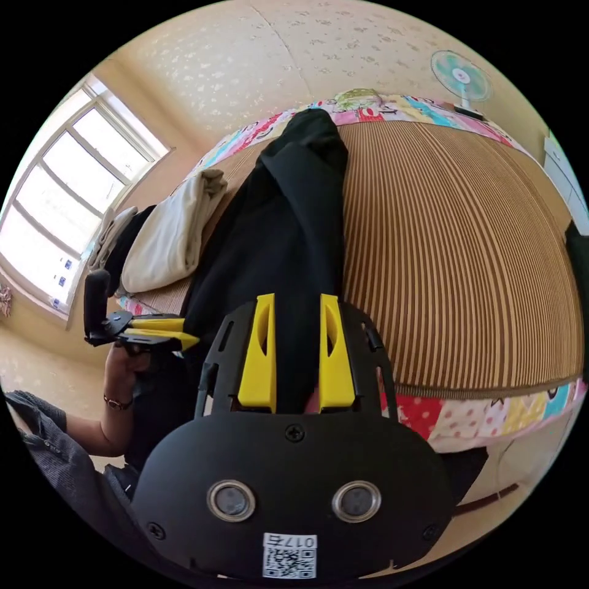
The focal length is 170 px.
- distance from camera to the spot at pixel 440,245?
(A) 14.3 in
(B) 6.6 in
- (B)
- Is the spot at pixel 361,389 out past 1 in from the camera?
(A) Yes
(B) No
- (A)
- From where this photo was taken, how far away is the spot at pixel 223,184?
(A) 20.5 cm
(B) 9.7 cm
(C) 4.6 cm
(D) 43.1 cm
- (D)
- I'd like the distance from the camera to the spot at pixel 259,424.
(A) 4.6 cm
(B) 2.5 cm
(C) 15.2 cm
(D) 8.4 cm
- (A)
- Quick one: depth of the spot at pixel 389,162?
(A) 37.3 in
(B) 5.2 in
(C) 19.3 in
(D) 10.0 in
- (D)
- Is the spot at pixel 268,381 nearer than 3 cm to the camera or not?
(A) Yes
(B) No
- (B)
